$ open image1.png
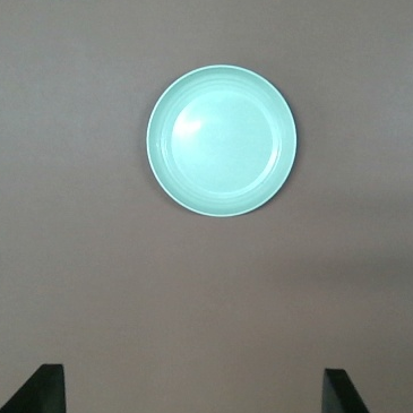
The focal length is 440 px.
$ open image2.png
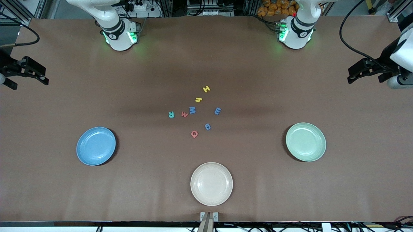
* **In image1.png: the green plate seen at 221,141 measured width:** 0.20 metres
